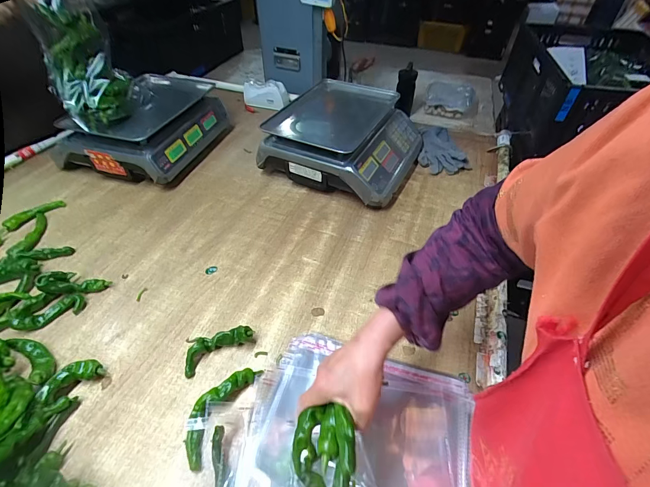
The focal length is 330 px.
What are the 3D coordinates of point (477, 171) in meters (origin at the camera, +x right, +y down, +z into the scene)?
(0.398, -0.189, 0.864)

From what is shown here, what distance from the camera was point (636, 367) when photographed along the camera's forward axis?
0.168m

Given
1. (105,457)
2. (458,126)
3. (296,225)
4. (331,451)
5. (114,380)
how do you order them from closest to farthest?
(331,451), (105,457), (114,380), (296,225), (458,126)

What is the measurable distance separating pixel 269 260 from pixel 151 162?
1.249ft

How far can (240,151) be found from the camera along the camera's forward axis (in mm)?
951

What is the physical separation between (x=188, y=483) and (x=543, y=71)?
4.270ft

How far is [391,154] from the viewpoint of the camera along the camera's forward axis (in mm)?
804

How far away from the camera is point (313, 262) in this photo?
25.66 inches

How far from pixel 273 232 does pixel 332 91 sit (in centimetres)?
49.5

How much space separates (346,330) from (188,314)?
0.892ft

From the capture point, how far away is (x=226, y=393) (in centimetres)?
45.4

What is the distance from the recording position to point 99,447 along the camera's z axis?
16.99 inches

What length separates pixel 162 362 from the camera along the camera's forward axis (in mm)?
509

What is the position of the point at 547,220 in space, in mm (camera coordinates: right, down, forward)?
(162, -17, 242)

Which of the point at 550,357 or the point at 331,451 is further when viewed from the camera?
the point at 331,451

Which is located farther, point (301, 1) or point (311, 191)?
point (301, 1)

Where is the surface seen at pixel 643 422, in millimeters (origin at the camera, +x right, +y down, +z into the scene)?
(158, 89, 165)

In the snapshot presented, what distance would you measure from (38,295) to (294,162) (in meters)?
0.544

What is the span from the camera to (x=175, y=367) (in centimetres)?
50.5

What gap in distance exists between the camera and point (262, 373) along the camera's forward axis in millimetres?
491

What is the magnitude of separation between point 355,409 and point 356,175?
0.488 metres

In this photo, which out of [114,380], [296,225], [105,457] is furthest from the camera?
[296,225]
